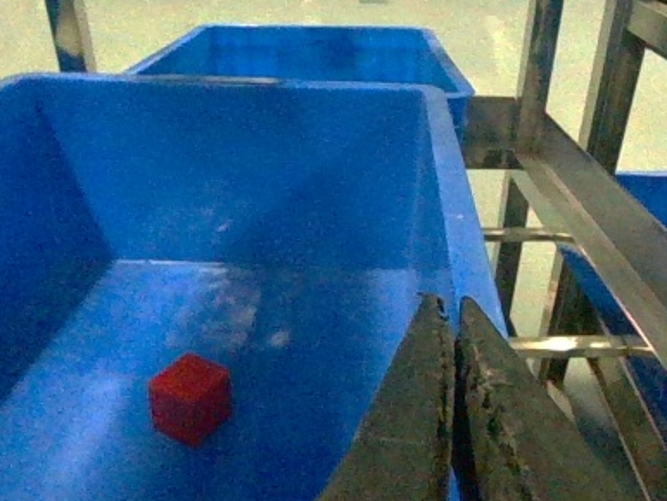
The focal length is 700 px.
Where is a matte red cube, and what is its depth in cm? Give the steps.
Location: (190, 393)
Edges: (157, 429), (222, 369)
Span in the image = √((222 − 157)² + (429 − 369)²) = 88 px
Actual span ≈ 5.3 cm
Depth = focal length × actual span ÷ span in the image = 700 × 5.3 ÷ 88 = 42.2 cm
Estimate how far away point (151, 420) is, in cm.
43.6
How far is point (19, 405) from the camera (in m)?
0.444
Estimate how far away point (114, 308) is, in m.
0.548
